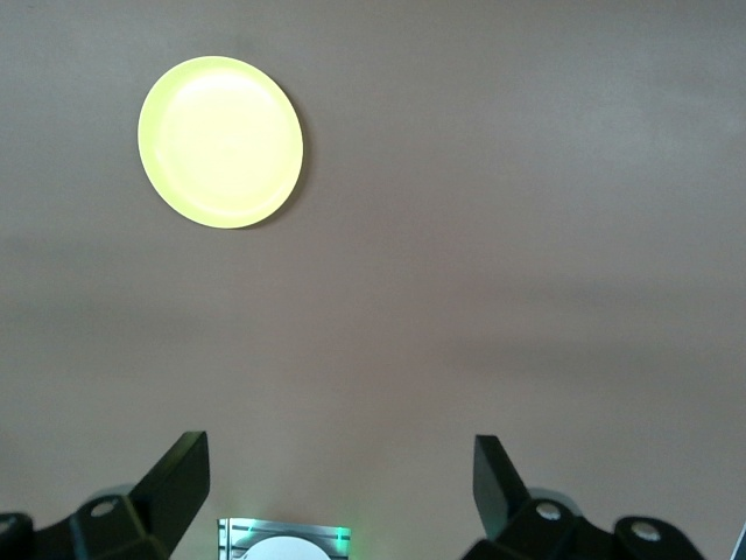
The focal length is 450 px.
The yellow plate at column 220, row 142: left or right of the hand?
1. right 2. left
2.
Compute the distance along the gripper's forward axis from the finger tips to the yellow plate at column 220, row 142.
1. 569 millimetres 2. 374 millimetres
2.
